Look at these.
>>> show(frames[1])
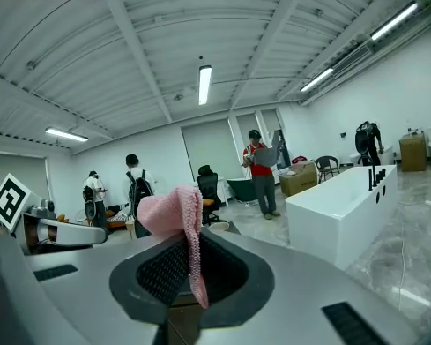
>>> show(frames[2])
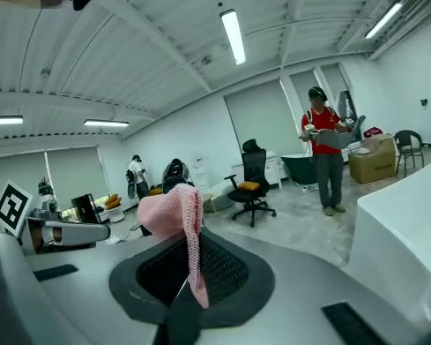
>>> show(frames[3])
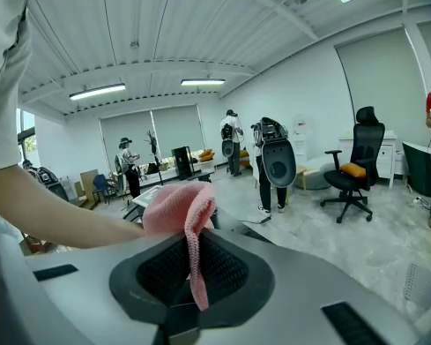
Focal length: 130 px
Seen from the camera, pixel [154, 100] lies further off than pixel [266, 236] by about 2.15 meters.
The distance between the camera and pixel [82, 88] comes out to 1.61 meters.
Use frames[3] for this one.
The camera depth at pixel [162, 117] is 3.78 meters.
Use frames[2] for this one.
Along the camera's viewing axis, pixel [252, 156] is 2.13 meters out.
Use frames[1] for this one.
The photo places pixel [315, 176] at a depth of 2.73 meters.
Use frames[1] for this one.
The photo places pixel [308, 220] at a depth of 1.10 meters.
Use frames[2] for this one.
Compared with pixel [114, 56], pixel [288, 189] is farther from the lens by 1.52 meters.
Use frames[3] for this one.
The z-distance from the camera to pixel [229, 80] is 3.61 meters.
